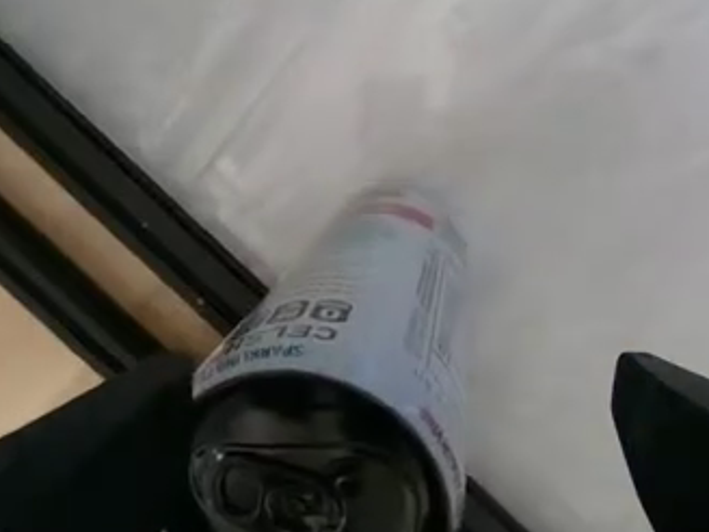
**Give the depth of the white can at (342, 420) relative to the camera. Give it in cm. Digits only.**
10.9

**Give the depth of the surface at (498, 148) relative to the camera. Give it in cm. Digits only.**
26.1

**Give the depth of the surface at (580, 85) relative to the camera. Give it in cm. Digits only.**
25.1

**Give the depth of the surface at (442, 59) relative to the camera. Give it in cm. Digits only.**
25.4

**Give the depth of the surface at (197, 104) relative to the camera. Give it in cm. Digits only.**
27.2

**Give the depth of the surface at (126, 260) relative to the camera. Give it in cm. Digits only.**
28.3

